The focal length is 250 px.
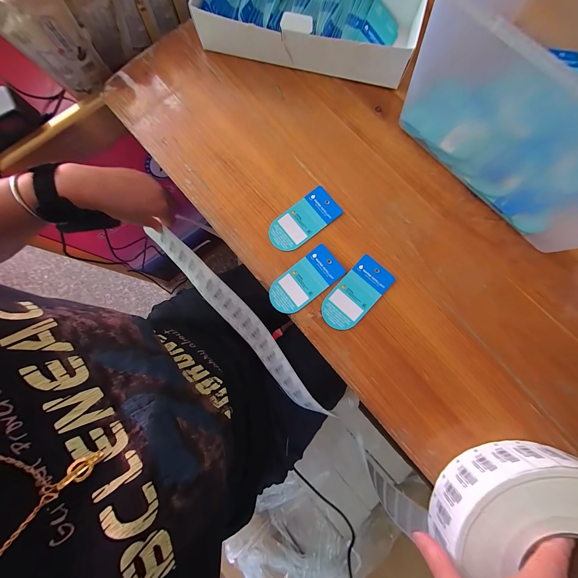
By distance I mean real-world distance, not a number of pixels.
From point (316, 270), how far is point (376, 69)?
10.44 inches

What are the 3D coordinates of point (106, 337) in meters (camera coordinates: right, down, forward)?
(-0.147, 0.039, 0.202)

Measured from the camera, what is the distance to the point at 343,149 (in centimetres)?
32.7

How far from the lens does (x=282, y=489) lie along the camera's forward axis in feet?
1.907

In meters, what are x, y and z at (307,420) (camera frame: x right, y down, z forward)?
(0.031, 0.222, 0.421)

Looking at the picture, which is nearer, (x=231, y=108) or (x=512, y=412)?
(x=512, y=412)

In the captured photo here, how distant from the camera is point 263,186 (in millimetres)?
324

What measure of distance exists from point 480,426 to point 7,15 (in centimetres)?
71.0

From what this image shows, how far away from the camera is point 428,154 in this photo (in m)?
0.318

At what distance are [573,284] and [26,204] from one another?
61.5cm

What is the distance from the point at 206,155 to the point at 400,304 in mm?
311

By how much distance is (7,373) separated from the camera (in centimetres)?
16.0

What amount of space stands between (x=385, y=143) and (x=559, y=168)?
20.0cm

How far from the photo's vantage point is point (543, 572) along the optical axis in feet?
0.621

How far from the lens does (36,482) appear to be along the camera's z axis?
0.470 ft

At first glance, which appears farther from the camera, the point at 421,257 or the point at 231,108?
the point at 231,108

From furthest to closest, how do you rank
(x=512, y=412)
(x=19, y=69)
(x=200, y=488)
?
(x=19, y=69)
(x=512, y=412)
(x=200, y=488)

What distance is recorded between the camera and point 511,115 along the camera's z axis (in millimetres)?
290

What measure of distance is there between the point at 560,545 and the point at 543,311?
0.687ft

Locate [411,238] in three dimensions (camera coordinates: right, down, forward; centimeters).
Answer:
(14.8, -6.1, 30.3)

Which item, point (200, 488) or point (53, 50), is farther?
point (53, 50)

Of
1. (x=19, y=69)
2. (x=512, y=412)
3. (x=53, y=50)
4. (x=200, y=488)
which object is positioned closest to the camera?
(x=200, y=488)

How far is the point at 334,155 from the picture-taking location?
325mm
